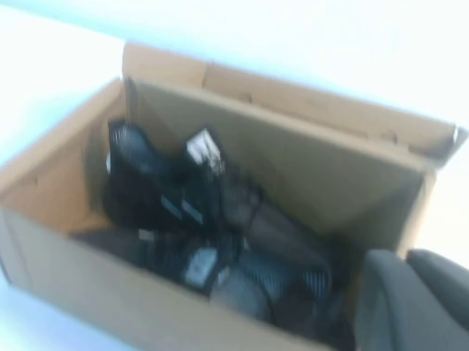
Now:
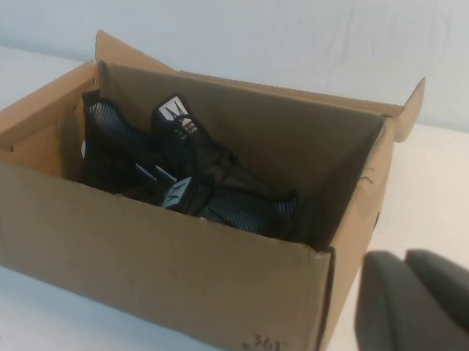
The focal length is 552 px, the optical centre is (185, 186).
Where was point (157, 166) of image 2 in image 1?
[182, 200]
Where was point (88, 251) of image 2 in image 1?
[112, 306]
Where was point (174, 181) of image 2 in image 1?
[200, 219]
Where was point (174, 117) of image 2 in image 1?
[203, 158]
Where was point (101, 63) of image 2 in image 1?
[128, 79]
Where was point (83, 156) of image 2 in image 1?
[108, 171]
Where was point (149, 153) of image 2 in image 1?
[175, 187]
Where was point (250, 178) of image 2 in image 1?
[278, 217]
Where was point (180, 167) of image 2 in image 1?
[206, 205]
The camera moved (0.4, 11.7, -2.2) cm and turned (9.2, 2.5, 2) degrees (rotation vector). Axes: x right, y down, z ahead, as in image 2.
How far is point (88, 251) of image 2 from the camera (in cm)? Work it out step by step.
Match in image 1: (112, 306)
Lens distortion: small
Without the rotation = (112, 306) rotated by (-9.2, -2.5, -2) degrees = (89, 407)
Disparity in y = 407 - 251 = 156 px
Pixels from centre = 407 - 186 = 221 px
Depth = (focal length * move down - pixels from centre * move ahead) / disparity = (552 * 11.7 - 221 * (-2.2)) / 156 = (6458.4 - (-486.2)) / 156 = 6944.6 / 156 = 44.5 cm
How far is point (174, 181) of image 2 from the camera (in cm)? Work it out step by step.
Match in image 1: (200, 219)
Lens distortion: small
Without the rotation = (200, 219) rotated by (-9.2, -2.5, -2) degrees = (179, 309)
Disparity in y = 309 - 181 = 128 px
Pixels from centre = 309 - 186 = 123 px
Depth = (focal length * move down - pixels from centre * move ahead) / disparity = (552 * 11.7 - 123 * (-2.2)) / 128 = (6458.4 - (-270.6)) / 128 = 6729 / 128 = 52.6 cm
